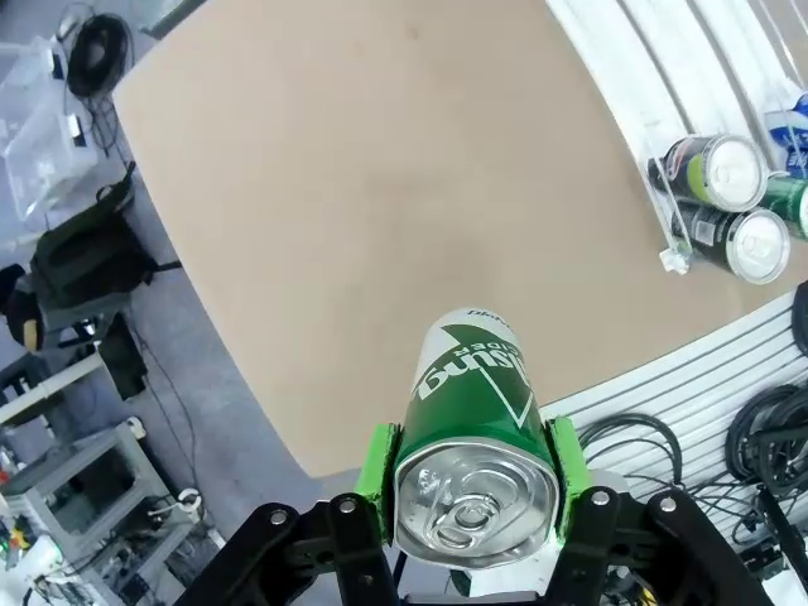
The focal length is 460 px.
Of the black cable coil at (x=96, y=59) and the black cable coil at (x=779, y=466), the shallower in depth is the black cable coil at (x=779, y=466).
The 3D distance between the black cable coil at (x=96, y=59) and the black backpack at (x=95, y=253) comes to 87.1 centimeters.
